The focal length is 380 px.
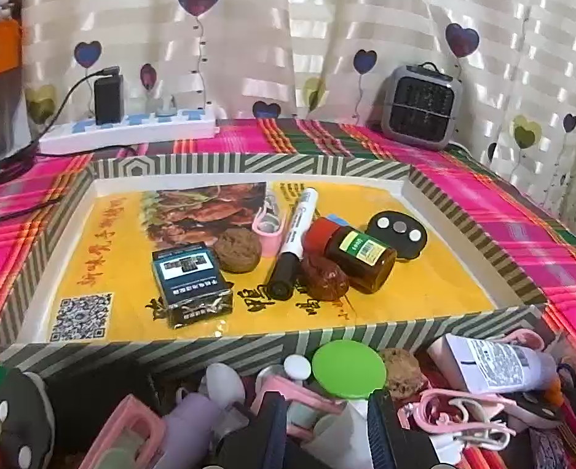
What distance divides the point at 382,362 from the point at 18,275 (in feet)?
0.665

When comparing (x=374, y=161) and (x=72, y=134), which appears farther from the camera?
(x=72, y=134)

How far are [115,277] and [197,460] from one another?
145 millimetres

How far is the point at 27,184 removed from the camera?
0.368 meters

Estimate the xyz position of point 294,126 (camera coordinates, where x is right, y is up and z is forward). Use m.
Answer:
(0.008, 0.177, 0.603)

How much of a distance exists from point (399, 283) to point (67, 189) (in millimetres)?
339

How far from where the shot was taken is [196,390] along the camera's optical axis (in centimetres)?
16.0

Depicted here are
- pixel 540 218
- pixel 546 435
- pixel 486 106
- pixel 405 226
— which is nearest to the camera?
pixel 546 435

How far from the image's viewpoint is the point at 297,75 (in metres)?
0.583

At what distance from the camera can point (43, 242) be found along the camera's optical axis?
21.5 cm

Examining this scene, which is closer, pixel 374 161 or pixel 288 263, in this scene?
pixel 288 263

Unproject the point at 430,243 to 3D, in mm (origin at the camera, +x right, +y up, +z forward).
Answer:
(121, -5, 310)

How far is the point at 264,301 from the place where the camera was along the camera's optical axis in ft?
0.728

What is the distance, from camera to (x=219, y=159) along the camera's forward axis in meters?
0.351

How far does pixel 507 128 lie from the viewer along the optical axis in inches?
27.13

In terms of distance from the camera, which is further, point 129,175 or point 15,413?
point 129,175

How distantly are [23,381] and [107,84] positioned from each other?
0.446 meters

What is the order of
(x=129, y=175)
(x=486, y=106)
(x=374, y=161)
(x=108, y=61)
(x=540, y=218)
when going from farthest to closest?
(x=486, y=106)
(x=108, y=61)
(x=540, y=218)
(x=374, y=161)
(x=129, y=175)

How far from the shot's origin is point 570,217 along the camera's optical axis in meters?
0.800

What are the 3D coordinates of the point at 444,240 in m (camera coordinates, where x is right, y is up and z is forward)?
(0.138, -0.002, 0.319)

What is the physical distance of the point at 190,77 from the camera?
0.552 m

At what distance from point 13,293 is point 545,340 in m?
0.324

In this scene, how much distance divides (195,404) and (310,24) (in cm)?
56.6
